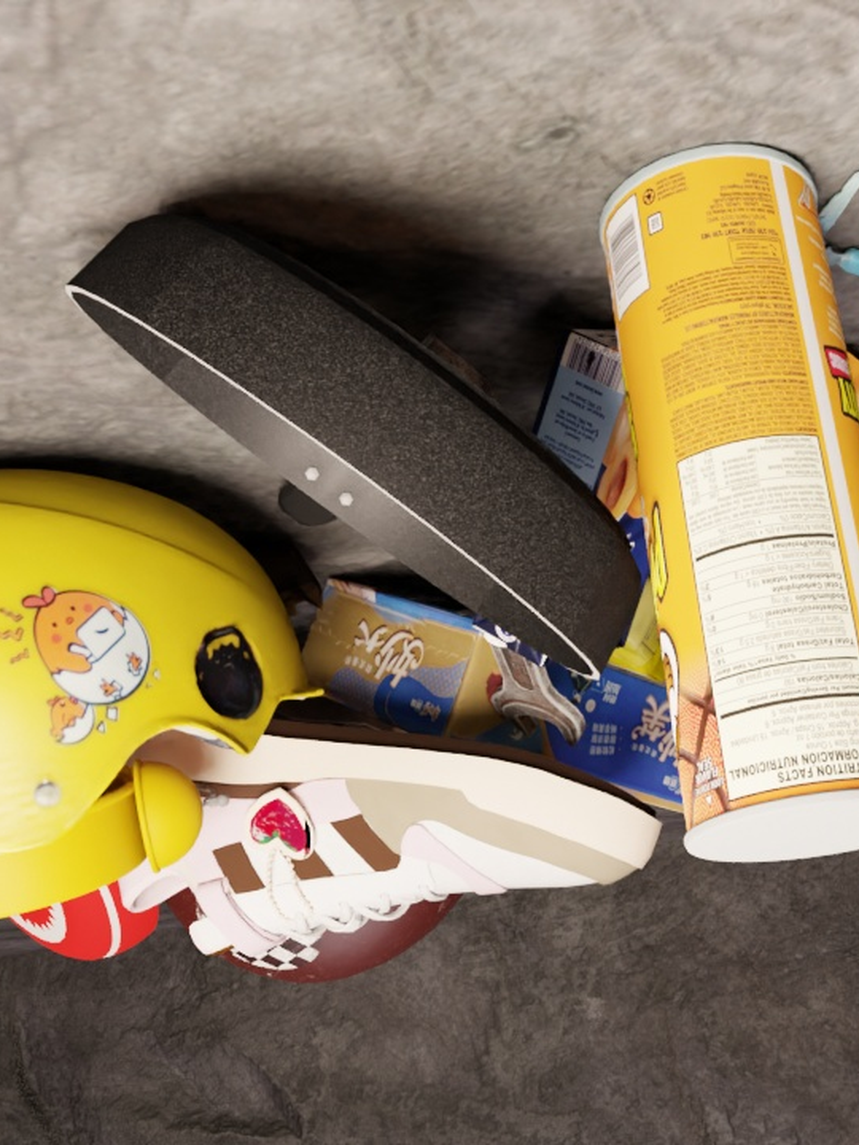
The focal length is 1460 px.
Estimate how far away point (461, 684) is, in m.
0.821
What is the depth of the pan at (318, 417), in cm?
54.1
